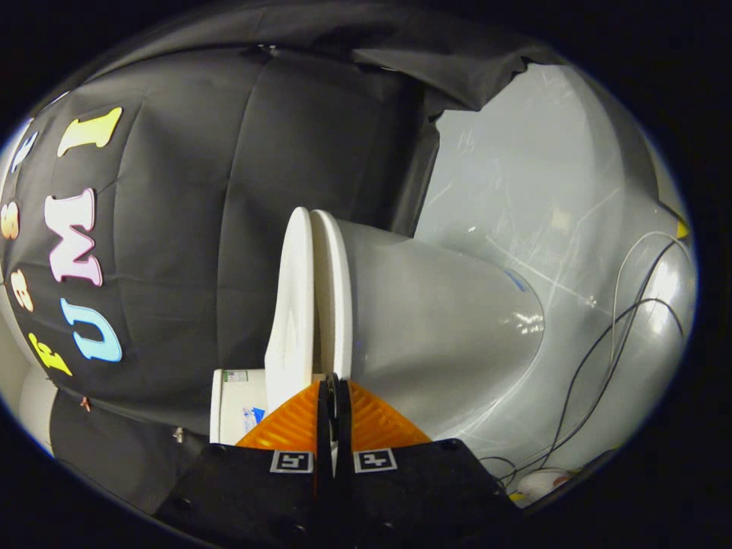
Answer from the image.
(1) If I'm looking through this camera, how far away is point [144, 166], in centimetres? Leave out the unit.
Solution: 42.4
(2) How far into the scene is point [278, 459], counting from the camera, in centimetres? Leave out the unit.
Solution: 5.7
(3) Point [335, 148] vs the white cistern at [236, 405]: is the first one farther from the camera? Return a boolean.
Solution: True
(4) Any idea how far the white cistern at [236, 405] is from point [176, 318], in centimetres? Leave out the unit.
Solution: 42.6
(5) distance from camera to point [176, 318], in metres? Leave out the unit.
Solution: 0.633
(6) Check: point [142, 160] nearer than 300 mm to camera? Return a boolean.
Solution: False
